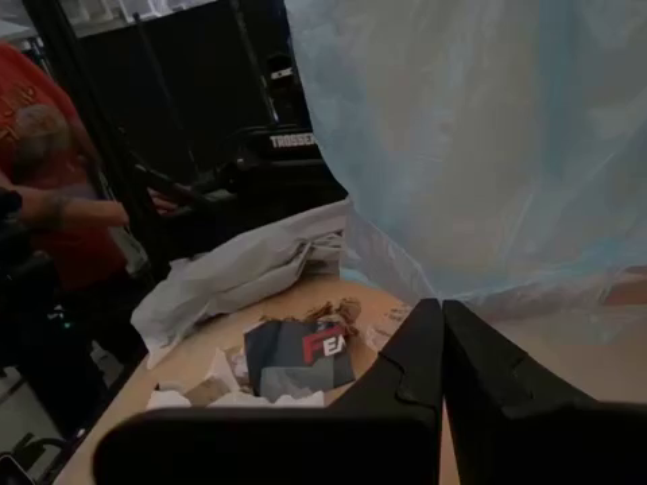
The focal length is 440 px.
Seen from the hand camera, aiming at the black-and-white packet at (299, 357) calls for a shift down.
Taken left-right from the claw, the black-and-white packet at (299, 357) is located 100 millimeters left.
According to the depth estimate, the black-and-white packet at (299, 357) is 427 millimeters from the camera.
